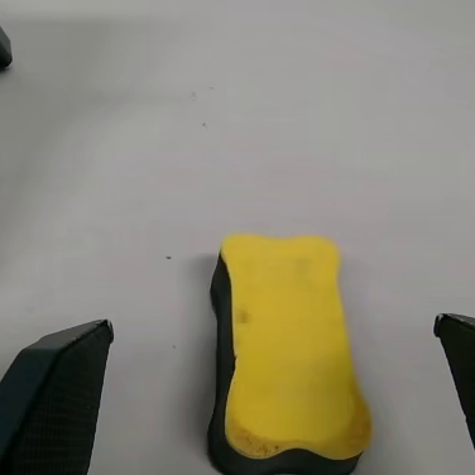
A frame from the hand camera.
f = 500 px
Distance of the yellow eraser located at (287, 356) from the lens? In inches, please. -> 4.7 in
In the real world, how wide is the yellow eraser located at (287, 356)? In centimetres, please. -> 3.2 cm
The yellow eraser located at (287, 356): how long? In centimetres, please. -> 6.3 cm
